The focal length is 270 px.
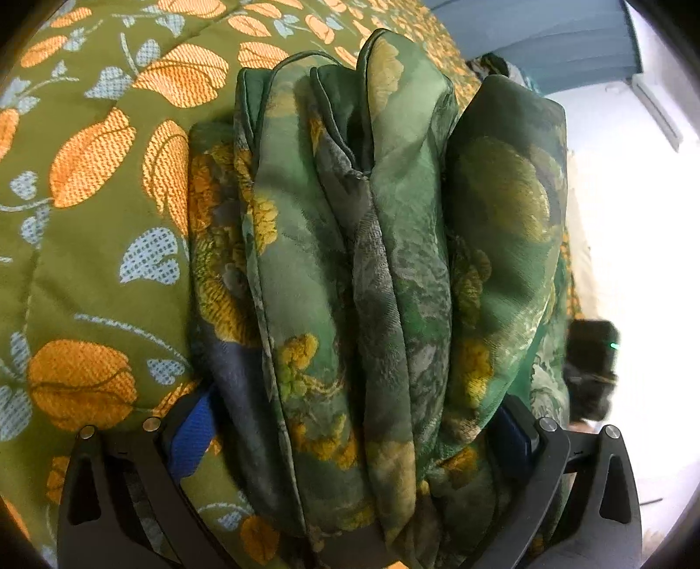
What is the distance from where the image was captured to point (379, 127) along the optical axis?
0.06m

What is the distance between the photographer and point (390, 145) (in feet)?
0.18

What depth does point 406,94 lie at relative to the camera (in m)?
0.05

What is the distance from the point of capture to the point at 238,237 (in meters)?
0.07

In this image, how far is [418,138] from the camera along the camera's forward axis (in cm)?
5.9

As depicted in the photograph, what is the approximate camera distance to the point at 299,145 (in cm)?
6.1

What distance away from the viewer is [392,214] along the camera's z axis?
59 millimetres
